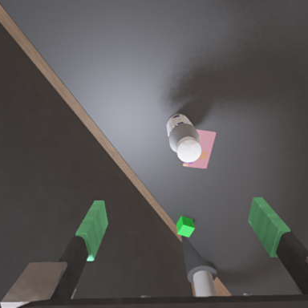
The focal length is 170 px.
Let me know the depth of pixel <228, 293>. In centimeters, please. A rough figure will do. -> About 172 centimeters from the camera.
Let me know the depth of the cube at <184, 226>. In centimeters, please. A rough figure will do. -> About 41 centimeters from the camera.
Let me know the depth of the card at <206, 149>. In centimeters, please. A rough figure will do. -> About 36 centimeters from the camera.
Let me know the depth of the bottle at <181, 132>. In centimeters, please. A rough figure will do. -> About 23 centimeters from the camera.
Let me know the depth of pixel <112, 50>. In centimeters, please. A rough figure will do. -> About 30 centimeters from the camera.
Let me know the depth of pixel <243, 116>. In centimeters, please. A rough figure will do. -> About 33 centimeters from the camera.
